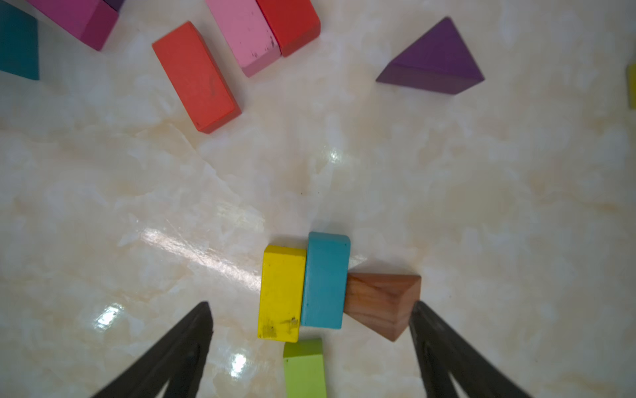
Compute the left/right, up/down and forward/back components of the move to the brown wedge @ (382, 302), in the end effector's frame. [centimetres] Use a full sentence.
The gripper should go 5.1 centimetres right, 5.0 centimetres down and 4.7 centimetres forward.

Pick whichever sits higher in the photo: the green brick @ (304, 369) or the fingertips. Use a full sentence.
The fingertips are higher in the photo.

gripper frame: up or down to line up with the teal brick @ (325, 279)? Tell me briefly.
You'd move down.

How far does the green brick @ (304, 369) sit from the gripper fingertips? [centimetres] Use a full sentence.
The Euclidean distance from the gripper fingertips to the green brick @ (304, 369) is 10.1 centimetres.

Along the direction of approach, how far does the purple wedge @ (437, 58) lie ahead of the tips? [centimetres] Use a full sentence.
The approach depth from the fingertips to the purple wedge @ (437, 58) is about 9.1 centimetres.

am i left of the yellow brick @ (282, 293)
no

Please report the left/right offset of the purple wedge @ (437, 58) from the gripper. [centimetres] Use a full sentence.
In the left-right direction, the purple wedge @ (437, 58) is displaced from the claw by 7.5 centimetres right.

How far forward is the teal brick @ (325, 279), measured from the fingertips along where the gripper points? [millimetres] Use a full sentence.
The remaining forward travel before the fingers are even with the teal brick @ (325, 279) is 54 millimetres.

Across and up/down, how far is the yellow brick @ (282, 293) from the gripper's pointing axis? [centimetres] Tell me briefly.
You'd move 2.2 centimetres left and 4.6 centimetres down.

